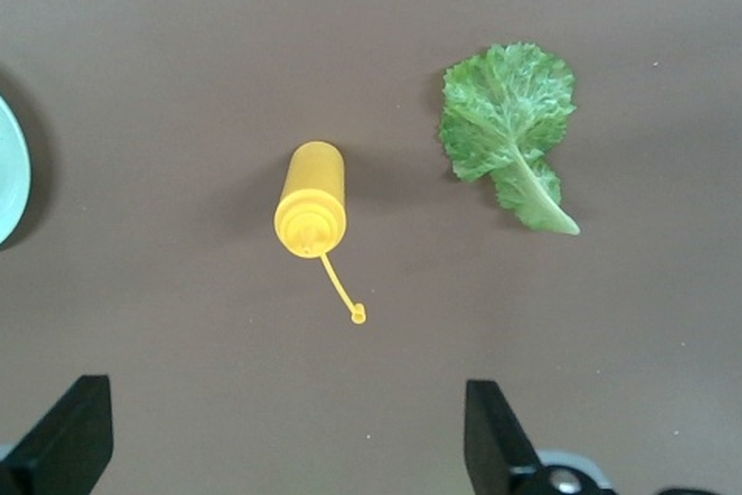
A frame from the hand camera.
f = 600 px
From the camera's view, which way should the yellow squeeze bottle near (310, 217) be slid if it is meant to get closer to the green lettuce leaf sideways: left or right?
right
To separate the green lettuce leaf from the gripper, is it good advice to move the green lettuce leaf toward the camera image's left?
no
